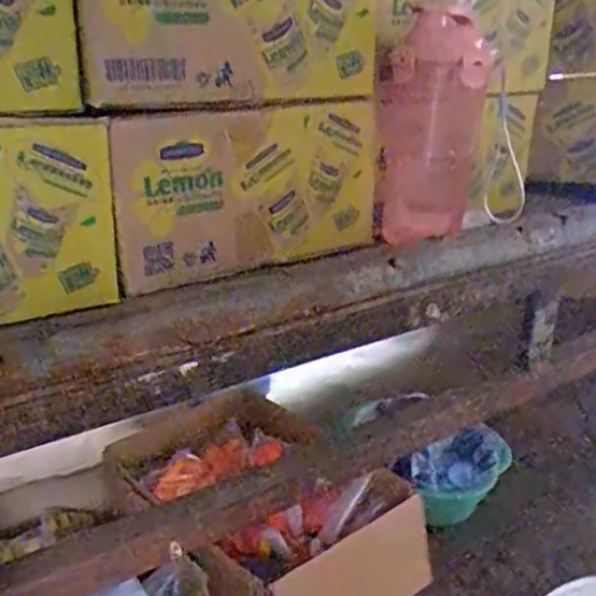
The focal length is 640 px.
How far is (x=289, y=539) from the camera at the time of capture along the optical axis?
753mm

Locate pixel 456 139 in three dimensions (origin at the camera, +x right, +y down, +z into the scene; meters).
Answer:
(0.137, -0.137, 0.558)

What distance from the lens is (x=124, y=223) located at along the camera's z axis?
467 mm

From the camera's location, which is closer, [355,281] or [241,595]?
[355,281]

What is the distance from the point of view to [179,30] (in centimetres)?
43.4

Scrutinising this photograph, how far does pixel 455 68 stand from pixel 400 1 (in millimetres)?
94

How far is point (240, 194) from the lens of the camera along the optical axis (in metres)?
0.51

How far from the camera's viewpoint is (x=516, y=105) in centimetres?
67.7

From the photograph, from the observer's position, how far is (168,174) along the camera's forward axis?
1.526 feet

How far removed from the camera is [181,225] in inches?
19.22

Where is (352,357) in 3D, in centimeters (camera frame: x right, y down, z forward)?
(13.0, 14.3, 155.3)

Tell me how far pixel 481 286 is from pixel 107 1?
0.36 metres

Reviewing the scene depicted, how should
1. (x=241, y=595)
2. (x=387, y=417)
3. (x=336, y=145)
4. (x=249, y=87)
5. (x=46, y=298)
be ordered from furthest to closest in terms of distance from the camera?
(x=387, y=417) > (x=241, y=595) > (x=336, y=145) > (x=249, y=87) > (x=46, y=298)

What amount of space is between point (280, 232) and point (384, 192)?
0.13 m

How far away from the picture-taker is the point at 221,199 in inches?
19.80

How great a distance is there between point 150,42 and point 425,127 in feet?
0.82

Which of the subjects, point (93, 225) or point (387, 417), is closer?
point (93, 225)

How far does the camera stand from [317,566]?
682mm

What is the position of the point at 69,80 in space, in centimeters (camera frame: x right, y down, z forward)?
(-17.8, -16.9, 49.4)

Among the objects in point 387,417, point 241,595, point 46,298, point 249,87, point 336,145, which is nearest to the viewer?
point 46,298

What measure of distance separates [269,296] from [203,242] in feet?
0.31

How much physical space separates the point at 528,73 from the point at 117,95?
0.44 metres

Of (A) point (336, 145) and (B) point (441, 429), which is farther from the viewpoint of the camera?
(B) point (441, 429)
